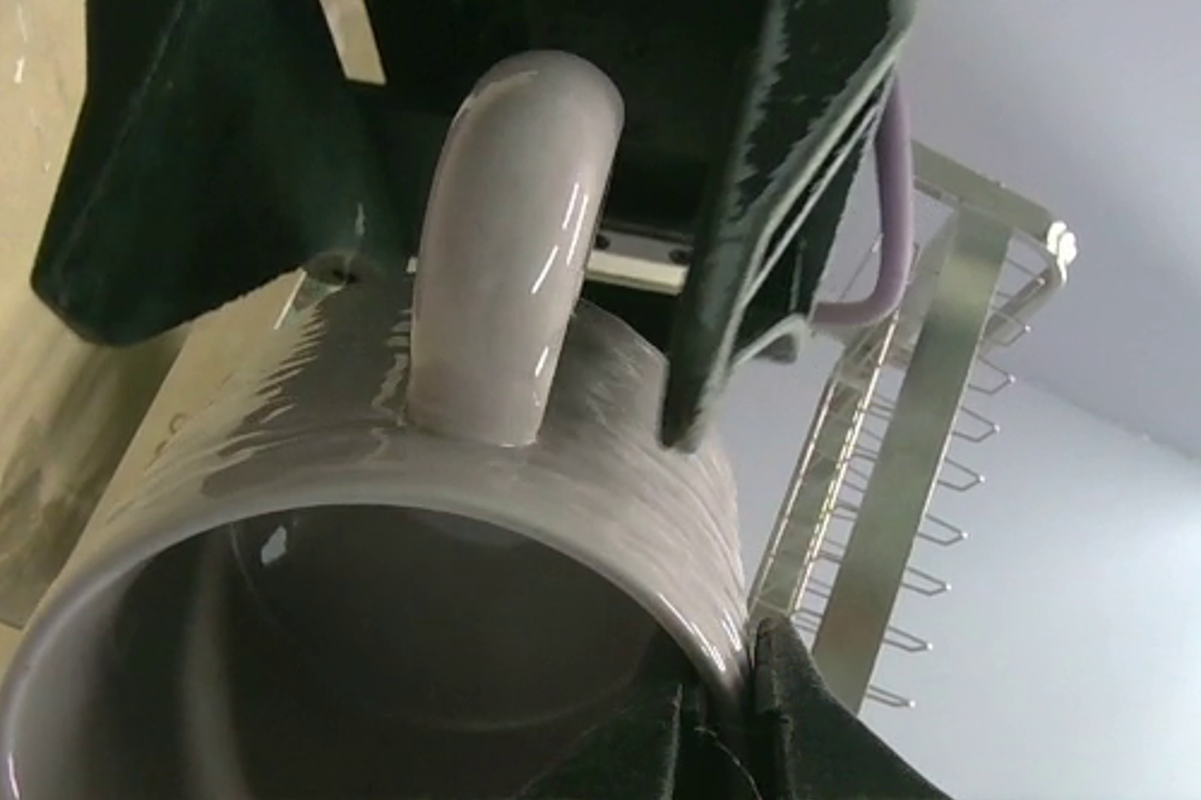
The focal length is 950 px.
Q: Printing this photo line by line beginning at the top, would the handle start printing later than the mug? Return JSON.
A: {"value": "no"}
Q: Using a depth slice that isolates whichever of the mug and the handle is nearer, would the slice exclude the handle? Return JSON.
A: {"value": "no"}
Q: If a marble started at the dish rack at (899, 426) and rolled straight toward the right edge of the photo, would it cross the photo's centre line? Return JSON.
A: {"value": "no"}
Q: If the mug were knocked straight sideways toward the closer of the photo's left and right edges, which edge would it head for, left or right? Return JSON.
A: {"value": "left"}
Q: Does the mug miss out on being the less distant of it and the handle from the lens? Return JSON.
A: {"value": "yes"}
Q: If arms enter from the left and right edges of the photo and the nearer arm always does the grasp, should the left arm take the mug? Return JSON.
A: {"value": "yes"}
